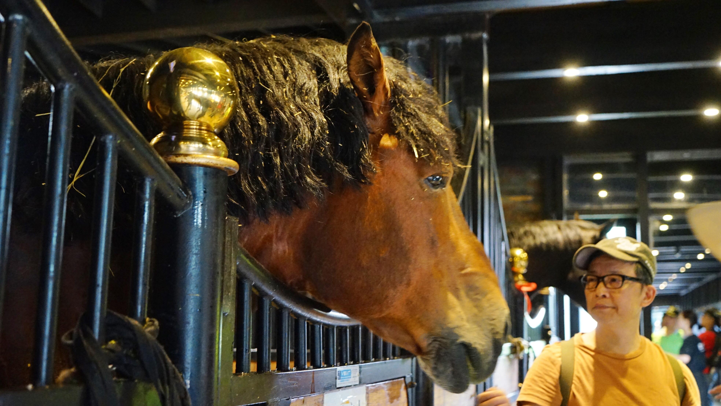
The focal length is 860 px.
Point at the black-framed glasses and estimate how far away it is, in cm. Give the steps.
Position in the image: (607, 280)
Opposite edges: (581, 282), (642, 280)
Apparent size = sqrt((642 - 581)**2 + (282 - 280)**2) = 61 px
Physical size ~ 15.0 cm
Depth = focal length * physical size / apparent size = 860 * 15.0 / 61 = 211.5 cm
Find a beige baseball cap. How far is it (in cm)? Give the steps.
Position in the image: (618, 252)
Opposite edges: (576, 251), (655, 257)
Apparent size = sqrt((655 - 576)**2 + (257 - 251)**2) = 79 px
Physical size ~ 19.7 cm
Depth = focal length * physical size / apparent size = 860 * 19.7 / 79 = 214.5 cm
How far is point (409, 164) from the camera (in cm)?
159.1
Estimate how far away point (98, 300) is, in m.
1.06
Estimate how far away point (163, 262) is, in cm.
118.4
